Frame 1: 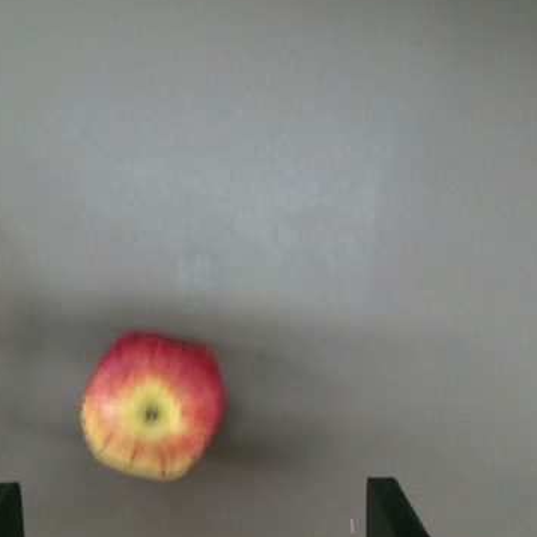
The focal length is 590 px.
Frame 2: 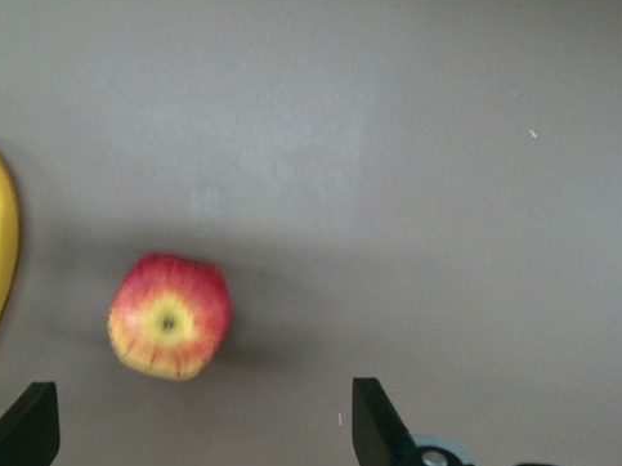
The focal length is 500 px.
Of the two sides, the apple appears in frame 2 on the left.
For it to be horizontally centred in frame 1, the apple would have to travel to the right.
